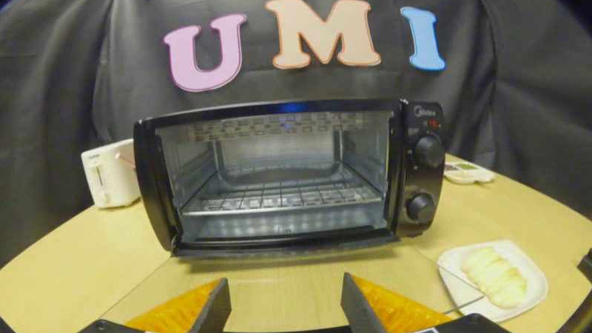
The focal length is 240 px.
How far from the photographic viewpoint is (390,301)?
99mm

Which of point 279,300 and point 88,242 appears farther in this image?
point 88,242

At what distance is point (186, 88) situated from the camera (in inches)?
28.53

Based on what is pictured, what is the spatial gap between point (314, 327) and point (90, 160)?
607 millimetres

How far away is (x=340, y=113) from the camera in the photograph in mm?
244

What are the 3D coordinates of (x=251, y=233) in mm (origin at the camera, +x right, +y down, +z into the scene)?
(-55, 94, 286)

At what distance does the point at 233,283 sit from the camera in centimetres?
23.8

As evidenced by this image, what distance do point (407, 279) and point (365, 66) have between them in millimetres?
722

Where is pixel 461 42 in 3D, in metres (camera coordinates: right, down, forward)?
(0.659, -0.592, 0.670)

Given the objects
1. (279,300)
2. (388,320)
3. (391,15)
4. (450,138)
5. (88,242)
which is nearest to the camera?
(388,320)

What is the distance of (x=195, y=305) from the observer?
9.7cm

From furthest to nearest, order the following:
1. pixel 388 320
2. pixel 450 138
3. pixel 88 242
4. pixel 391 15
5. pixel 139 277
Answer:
pixel 450 138 > pixel 391 15 > pixel 88 242 > pixel 139 277 > pixel 388 320

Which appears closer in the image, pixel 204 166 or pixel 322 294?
pixel 322 294

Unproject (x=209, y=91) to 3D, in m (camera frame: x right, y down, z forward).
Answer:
(-0.280, -0.289, 0.730)

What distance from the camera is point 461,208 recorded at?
1.259ft

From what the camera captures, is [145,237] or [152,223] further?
[145,237]

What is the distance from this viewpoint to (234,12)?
2.135 feet

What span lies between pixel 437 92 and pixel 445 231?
67.0cm

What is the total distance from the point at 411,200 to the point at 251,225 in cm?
20.5

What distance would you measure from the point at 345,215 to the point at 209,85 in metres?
0.663

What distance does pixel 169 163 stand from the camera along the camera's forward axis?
243mm

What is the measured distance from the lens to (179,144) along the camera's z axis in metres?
0.273

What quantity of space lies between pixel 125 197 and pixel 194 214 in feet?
1.206
